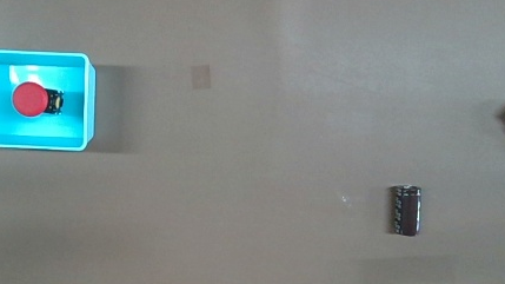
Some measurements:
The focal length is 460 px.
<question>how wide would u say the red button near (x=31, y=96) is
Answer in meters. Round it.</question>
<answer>~0.04m</answer>
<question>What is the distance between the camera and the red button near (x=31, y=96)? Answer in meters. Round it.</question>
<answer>~0.50m</answer>
